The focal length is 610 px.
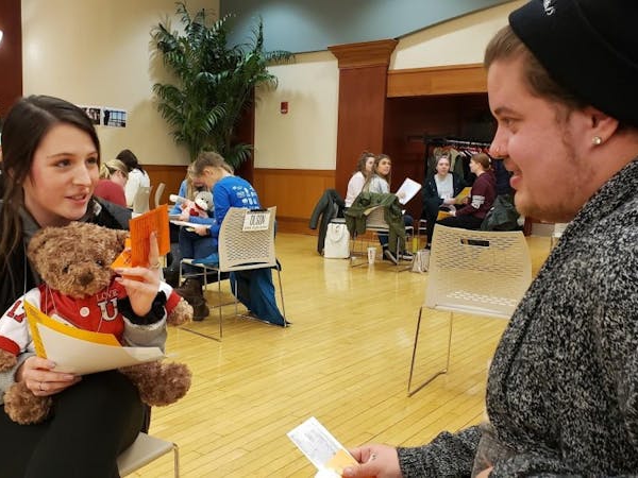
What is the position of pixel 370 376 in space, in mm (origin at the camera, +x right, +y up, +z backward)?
(306, -824, -3668)

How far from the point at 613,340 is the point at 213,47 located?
10773 millimetres

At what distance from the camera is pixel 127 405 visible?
4.26 feet

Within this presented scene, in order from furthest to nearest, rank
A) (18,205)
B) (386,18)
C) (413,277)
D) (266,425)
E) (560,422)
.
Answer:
1. (386,18)
2. (413,277)
3. (266,425)
4. (18,205)
5. (560,422)

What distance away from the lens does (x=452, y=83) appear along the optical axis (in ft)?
30.3

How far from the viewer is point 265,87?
11.2 metres

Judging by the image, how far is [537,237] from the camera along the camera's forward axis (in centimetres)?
1153

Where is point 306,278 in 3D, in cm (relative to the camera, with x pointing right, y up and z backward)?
(-14, -44, -669)

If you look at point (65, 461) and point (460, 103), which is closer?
point (65, 461)

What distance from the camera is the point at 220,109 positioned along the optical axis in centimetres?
1041

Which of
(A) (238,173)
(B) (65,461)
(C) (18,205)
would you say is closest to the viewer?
(B) (65,461)

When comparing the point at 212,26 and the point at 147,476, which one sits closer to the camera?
the point at 147,476

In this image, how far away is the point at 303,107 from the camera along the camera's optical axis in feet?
35.4

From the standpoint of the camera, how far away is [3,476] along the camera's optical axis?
4.09 ft

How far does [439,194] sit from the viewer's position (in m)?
8.35

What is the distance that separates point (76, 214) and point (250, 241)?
293 cm

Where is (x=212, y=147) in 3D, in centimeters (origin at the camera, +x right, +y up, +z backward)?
(-189, 163, -1069)

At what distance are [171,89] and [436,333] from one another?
301 inches

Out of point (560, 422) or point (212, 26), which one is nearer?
point (560, 422)

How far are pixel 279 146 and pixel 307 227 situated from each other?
5.29ft

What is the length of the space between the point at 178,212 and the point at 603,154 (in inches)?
203

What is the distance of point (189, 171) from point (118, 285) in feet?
14.3

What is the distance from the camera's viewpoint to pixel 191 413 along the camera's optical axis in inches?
118
